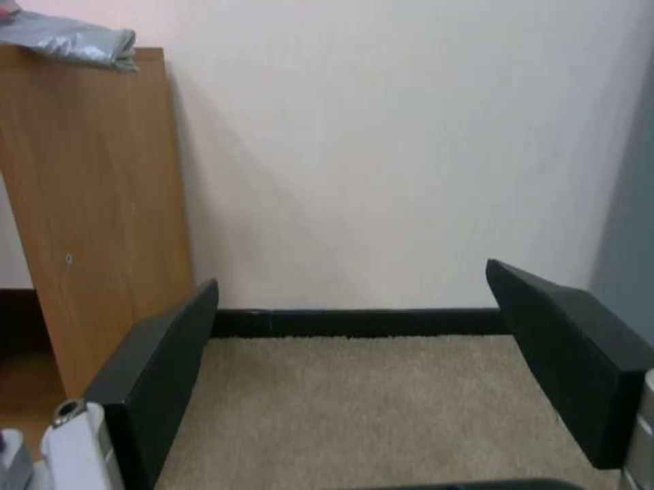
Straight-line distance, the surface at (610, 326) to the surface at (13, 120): 0.410 meters.
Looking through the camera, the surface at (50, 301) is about 0.325 meters away.
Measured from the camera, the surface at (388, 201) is 0.636 meters away.
